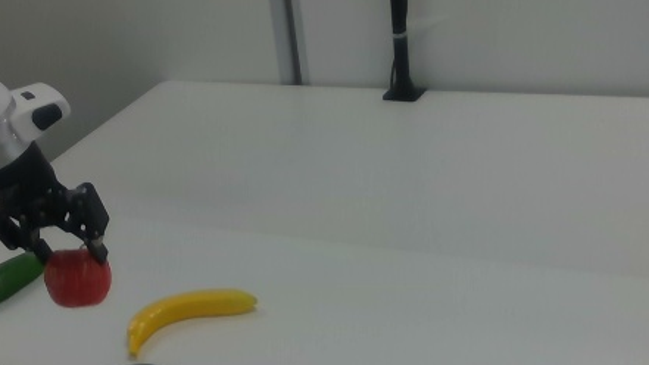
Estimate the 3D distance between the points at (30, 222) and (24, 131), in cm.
12.9
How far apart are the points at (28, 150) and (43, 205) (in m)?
0.07
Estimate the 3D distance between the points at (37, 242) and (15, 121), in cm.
18.8
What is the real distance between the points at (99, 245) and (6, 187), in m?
0.14
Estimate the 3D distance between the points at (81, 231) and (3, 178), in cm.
11.5
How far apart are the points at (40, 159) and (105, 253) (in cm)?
14.1
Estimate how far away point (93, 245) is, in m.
1.05
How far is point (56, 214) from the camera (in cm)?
101.1
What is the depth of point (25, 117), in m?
0.93
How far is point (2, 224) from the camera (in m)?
1.04
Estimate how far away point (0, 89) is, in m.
0.92
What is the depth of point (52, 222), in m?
1.02
